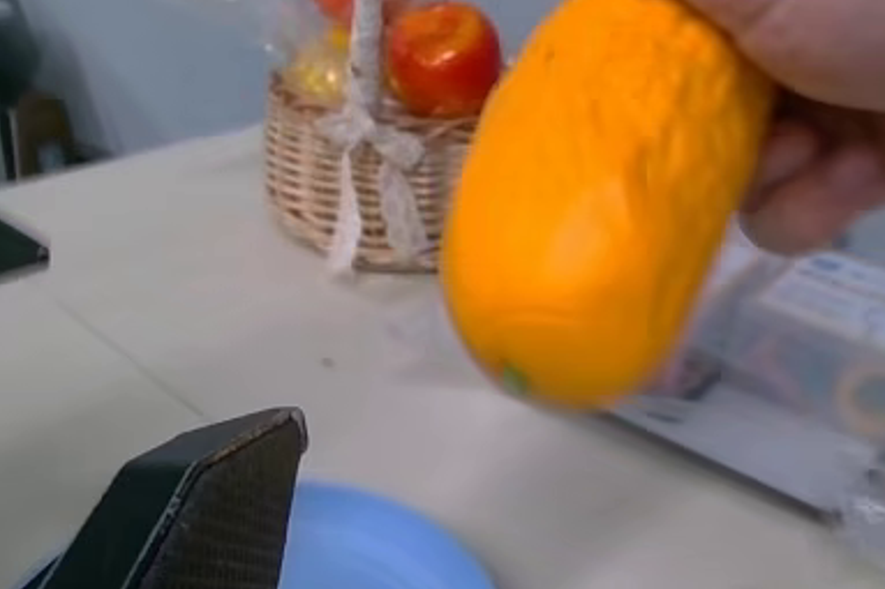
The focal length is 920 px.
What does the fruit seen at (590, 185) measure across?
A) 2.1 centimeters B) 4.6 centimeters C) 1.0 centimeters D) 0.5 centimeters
B)
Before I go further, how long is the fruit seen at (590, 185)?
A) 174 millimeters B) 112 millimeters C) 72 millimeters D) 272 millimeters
C)
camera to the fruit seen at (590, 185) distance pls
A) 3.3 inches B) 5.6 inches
B)
